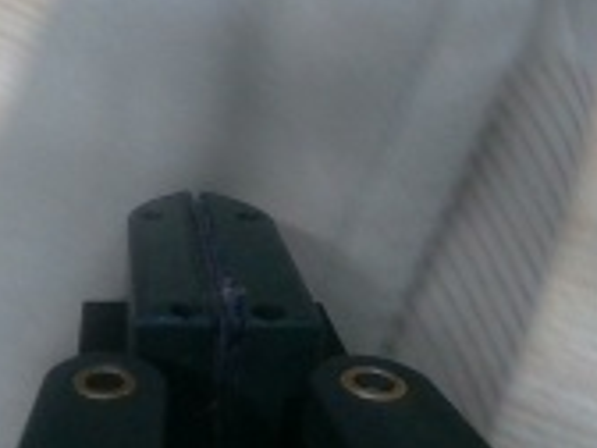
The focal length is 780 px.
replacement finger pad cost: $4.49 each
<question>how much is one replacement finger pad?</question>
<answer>$4.49 each</answer>
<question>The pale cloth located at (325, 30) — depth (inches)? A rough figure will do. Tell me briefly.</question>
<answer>I'd say 6 inches.</answer>
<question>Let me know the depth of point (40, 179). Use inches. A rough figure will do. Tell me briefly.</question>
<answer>Maybe 6 inches.</answer>
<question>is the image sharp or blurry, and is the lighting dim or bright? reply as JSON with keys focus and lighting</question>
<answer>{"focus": "blurry", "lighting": "dim"}</answer>
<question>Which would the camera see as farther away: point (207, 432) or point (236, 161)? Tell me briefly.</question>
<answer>That would be point (236, 161).</answer>
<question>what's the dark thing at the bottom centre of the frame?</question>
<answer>It's the robot's own gripper, with its two dark fingers closed together.</answer>
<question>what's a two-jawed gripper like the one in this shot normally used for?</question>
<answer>It's used to grasp and hold objects so they can be picked up or moved.</answer>
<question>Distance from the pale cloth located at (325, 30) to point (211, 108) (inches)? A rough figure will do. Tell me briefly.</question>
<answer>About 1 inch.</answer>
